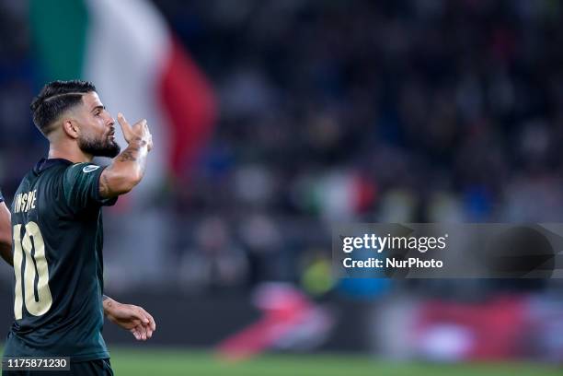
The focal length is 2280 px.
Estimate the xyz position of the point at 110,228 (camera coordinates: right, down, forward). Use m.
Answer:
(-2.20, 0.52, 29.41)

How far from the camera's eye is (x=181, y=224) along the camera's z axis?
98.6ft

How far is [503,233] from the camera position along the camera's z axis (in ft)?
78.2

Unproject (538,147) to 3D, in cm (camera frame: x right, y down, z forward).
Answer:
(400, -62, 3553)

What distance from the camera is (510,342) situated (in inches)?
1101

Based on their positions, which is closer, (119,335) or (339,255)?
(339,255)

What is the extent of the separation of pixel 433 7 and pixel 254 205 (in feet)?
35.2

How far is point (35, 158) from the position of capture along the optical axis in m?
33.0

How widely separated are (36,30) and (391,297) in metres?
7.74

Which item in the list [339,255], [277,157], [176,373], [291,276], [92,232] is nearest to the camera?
[92,232]

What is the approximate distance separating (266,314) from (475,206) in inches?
185

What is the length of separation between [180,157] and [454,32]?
976 cm

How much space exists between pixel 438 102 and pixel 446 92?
1.75ft

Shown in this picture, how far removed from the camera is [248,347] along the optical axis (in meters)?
29.1

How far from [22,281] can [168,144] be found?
74.0 feet

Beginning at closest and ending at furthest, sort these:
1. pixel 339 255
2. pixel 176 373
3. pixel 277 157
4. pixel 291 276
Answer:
pixel 339 255, pixel 176 373, pixel 291 276, pixel 277 157

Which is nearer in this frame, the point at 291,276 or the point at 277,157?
the point at 291,276

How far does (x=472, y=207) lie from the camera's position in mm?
32344

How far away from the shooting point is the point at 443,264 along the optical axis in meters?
19.5

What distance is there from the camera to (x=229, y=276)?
30203 millimetres

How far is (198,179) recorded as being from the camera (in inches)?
1312

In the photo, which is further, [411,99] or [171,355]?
[411,99]

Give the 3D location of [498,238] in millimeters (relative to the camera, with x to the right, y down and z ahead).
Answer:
(2203, 510, 23219)
